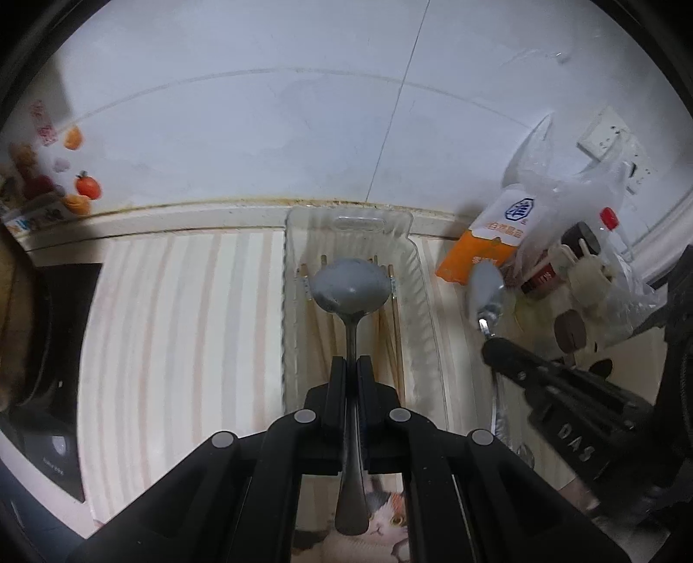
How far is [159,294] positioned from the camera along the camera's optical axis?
304 millimetres

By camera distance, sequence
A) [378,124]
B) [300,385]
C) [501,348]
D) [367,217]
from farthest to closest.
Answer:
[367,217], [300,385], [378,124], [501,348]

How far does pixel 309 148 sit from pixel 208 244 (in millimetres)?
204

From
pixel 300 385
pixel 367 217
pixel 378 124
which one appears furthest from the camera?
pixel 367 217

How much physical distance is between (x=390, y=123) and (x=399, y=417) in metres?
0.278

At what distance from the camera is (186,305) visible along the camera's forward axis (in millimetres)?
307

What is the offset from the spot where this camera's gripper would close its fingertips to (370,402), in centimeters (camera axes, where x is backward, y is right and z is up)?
(4.3, 0.8, -0.3)

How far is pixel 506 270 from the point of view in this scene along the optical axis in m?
0.383

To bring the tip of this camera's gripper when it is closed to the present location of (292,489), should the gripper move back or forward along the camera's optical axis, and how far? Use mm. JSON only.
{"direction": "back", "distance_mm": 79}

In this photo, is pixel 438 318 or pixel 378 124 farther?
pixel 438 318

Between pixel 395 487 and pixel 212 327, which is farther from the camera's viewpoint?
pixel 212 327

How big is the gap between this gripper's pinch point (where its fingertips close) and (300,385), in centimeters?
18.4

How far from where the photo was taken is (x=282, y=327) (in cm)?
31.8

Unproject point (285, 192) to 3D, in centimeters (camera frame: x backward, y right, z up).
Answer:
(-33.2, -8.3, 13.6)

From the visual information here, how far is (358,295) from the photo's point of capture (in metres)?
0.133

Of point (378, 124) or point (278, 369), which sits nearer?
point (378, 124)

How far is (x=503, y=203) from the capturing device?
0.243m

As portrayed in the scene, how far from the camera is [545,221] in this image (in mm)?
287

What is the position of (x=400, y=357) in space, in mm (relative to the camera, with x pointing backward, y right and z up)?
(-322, 67, -79)

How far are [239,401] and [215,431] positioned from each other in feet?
0.160

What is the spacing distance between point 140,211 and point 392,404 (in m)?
0.436

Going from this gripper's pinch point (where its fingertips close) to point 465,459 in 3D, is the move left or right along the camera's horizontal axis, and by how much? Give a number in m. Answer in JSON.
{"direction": "right", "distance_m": 0.035}

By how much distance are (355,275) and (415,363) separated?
227mm

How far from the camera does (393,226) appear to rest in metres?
0.390

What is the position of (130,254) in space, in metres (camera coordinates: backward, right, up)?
(-0.319, -0.351, 0.064)

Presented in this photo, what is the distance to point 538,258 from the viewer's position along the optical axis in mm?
337

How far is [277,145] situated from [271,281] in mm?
174
